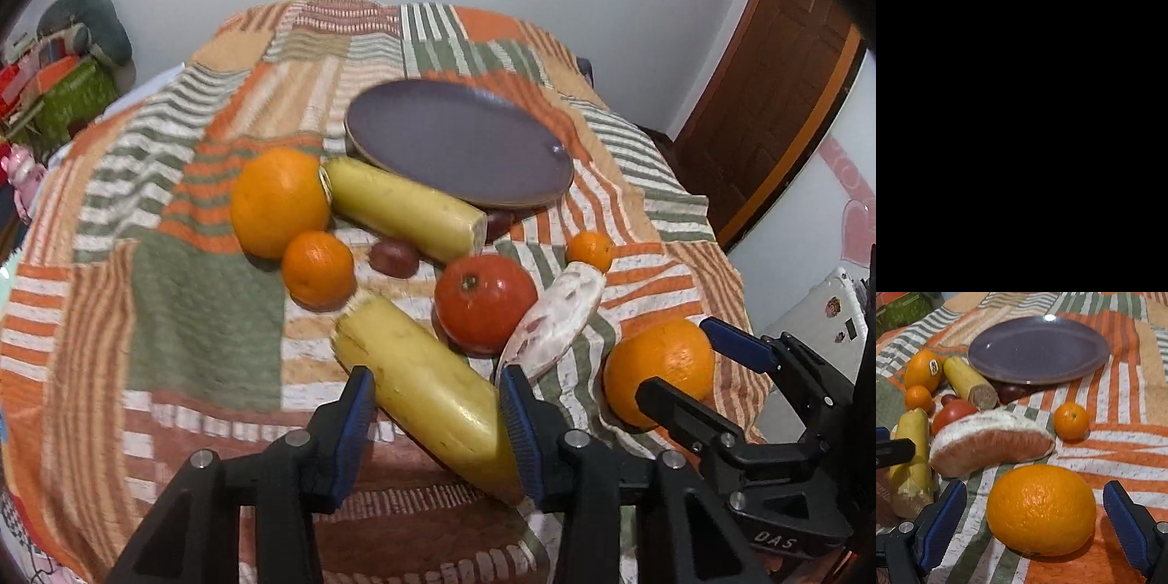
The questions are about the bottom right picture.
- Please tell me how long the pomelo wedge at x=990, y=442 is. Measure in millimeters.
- 91 mm
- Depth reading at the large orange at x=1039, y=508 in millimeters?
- 103 mm
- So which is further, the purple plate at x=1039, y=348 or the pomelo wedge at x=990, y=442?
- the purple plate
